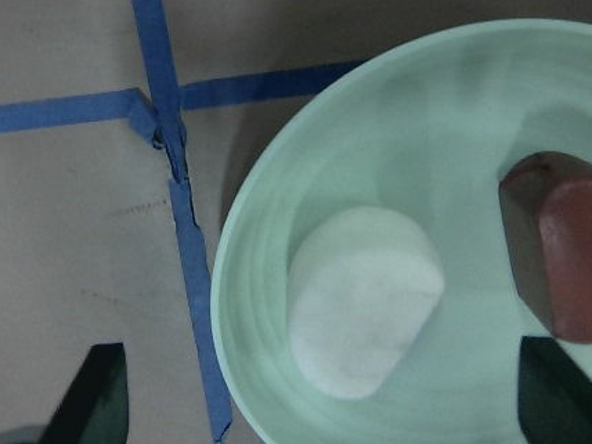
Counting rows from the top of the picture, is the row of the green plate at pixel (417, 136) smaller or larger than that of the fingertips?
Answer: The row number is smaller for the green plate at pixel (417, 136).
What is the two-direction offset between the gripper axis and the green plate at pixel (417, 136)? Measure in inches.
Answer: The gripper should go 1.6 inches right and 1.8 inches up.
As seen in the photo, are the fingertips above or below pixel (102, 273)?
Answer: The fingertips appear below pixel (102, 273) in the photo.
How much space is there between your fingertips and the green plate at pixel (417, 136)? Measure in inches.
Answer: Close to 3.7 inches.
